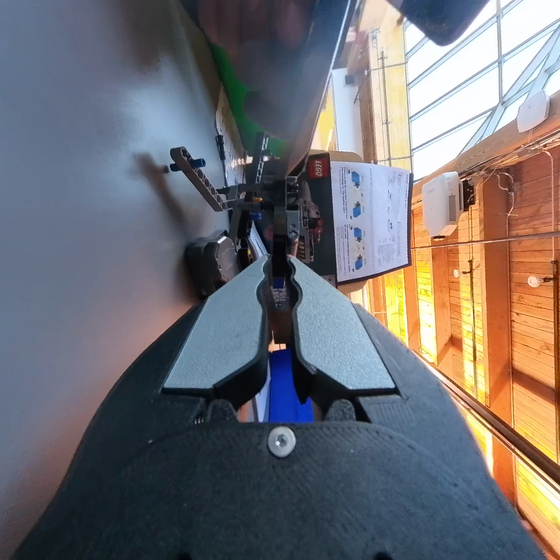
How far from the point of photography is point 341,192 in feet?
1.838

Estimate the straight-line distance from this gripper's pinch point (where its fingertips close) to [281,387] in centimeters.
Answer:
35.3

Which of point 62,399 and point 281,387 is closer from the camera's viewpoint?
point 62,399

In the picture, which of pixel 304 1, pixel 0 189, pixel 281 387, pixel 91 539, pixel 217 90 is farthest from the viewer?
pixel 281 387

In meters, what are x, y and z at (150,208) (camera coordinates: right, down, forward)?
(-0.071, -0.039, 0.130)

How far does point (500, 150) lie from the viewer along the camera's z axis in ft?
7.702

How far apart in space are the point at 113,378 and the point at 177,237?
0.091 m

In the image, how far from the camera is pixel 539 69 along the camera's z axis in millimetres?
3320

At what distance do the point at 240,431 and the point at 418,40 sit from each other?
23.867 feet

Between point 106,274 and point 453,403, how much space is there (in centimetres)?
12.7

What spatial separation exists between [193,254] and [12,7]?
0.367 feet

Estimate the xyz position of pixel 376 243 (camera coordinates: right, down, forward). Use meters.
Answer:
(0.261, -0.099, 0.635)

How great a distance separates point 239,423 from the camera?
0.053 m

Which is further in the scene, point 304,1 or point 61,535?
point 304,1

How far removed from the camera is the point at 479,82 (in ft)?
13.455

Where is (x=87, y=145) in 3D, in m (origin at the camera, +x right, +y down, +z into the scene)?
(-0.076, -0.054, 0.093)

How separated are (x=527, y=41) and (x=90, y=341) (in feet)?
19.627

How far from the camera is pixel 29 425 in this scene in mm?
66

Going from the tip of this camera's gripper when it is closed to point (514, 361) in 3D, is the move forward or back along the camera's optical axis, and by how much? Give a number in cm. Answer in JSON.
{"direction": "forward", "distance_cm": 291.0}

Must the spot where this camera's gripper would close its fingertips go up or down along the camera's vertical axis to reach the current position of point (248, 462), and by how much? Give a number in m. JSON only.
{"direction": "down", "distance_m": 0.050}

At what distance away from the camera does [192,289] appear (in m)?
0.169

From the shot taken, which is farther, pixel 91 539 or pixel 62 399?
pixel 62 399

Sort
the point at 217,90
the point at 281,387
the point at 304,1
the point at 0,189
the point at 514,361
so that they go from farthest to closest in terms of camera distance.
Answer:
the point at 514,361
the point at 281,387
the point at 217,90
the point at 304,1
the point at 0,189

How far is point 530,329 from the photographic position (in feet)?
9.192

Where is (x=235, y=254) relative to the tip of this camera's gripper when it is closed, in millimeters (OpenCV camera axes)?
(-34, -6, 30)

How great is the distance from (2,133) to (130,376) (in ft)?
0.253

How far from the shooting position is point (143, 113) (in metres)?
0.131
